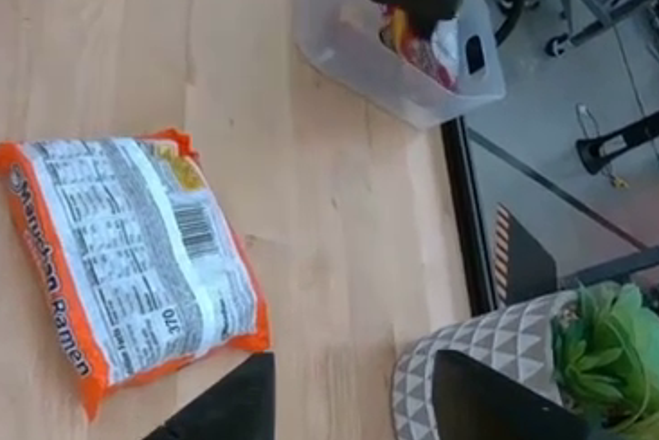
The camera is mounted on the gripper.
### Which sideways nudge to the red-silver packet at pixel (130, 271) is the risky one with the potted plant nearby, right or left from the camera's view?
Right.

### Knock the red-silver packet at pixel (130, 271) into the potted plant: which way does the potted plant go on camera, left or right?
Right.

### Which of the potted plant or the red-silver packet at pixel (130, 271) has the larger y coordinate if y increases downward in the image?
The potted plant.

